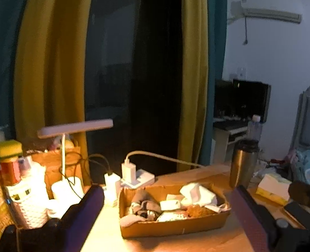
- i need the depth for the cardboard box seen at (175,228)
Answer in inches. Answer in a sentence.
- The cardboard box seen at (175,228) is at a depth of 13.0 in.
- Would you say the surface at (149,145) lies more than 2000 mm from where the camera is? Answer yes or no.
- no
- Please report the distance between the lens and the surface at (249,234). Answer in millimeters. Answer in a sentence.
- The camera sees the surface at (249,234) at a depth of 73 mm.
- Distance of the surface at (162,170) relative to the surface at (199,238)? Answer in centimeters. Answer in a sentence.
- The 3D distance between the surface at (199,238) and the surface at (162,170) comes to 89.9 cm.
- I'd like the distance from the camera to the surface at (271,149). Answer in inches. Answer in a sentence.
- The surface at (271,149) lies at roughly 71.7 in from the camera.
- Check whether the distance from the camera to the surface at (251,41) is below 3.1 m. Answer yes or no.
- yes
